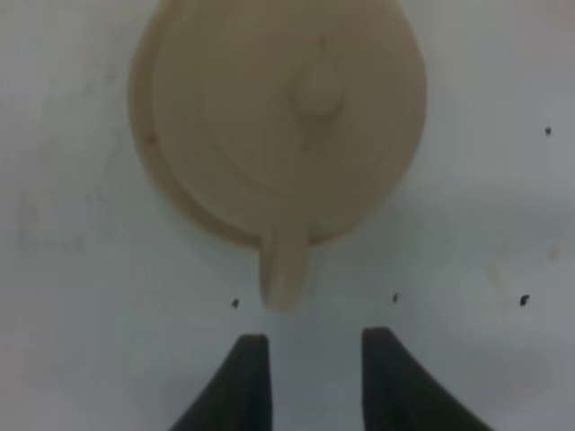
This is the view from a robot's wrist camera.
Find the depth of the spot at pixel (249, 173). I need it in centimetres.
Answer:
21.4 centimeters.
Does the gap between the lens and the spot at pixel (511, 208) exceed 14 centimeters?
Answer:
Yes.
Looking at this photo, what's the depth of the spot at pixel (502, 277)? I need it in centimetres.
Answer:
26.1 centimeters.
